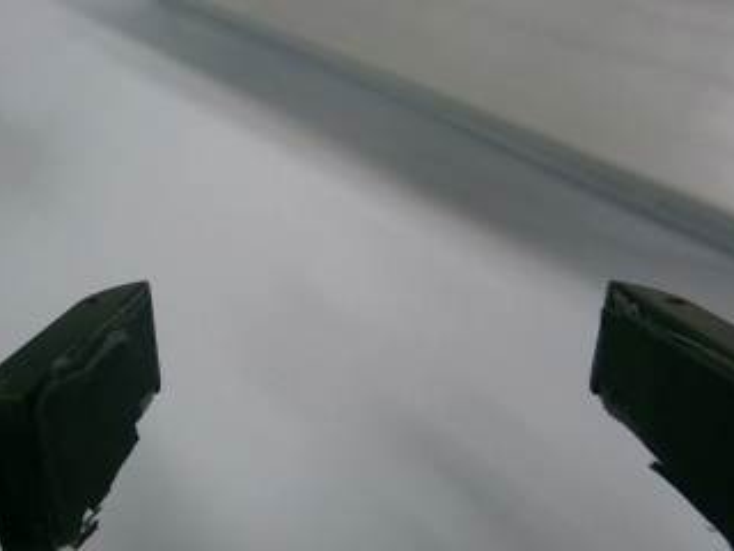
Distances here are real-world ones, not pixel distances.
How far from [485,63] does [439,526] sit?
198mm

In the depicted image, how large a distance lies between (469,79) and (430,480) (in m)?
0.17

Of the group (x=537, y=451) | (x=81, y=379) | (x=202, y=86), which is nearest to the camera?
(x=81, y=379)

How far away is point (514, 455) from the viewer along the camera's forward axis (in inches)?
6.21

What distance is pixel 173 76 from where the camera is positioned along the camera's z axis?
28.4 centimetres

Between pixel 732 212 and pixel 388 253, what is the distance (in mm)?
121

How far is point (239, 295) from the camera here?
19.9 centimetres

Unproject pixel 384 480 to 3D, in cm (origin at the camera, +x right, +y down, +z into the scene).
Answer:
(0.5, 6.4, 15.7)

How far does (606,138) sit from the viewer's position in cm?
20.4

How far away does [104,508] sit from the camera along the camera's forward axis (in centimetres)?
15.9

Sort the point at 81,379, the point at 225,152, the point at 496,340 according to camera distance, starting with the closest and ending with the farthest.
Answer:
the point at 81,379, the point at 496,340, the point at 225,152

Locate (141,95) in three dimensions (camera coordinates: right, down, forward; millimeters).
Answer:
(-131, -104, 278)

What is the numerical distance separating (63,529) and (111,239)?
0.19 meters

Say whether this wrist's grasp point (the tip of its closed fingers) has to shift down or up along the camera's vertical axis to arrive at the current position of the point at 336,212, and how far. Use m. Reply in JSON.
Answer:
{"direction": "up", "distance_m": 0.034}

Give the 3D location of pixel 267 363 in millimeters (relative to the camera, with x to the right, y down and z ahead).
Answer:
(-37, 33, 182)

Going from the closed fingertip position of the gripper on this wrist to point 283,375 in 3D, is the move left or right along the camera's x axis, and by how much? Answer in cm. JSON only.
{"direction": "left", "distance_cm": 3.1}

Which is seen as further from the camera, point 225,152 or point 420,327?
point 225,152

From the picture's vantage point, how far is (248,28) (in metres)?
0.29

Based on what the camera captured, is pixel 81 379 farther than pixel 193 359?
No

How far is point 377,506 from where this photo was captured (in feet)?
0.50

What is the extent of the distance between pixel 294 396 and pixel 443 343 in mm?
56

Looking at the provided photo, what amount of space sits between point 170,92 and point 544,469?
0.859 ft

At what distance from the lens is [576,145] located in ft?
0.67

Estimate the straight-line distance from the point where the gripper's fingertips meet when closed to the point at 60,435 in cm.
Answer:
6.7

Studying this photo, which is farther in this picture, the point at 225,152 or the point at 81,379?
the point at 225,152

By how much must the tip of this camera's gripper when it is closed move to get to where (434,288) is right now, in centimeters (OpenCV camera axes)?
(2.5, -0.2, 8.0)

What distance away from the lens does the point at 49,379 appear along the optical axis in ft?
0.20
